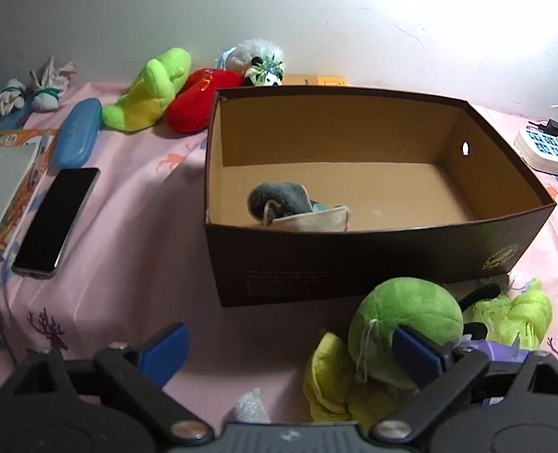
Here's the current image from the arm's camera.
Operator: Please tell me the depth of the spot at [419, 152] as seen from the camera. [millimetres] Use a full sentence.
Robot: In this image, the depth of the spot at [419, 152] is roughly 465 millimetres.
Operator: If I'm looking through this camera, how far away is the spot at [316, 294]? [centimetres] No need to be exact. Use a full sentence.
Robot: In camera coordinates, the spot at [316, 294] has a depth of 31 centimetres.
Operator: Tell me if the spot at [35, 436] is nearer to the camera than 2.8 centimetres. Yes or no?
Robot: No.
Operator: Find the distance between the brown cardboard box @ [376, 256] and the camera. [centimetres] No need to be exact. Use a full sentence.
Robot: In camera coordinates, the brown cardboard box @ [376, 256] has a depth of 26 centimetres.
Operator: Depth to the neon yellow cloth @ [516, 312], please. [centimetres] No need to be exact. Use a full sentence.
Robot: The neon yellow cloth @ [516, 312] appears at a camera distance of 27 centimetres.
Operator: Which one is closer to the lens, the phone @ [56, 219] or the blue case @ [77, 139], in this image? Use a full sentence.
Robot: Comparing the phone @ [56, 219] and the blue case @ [77, 139], the smaller distance from the camera belongs to the phone.
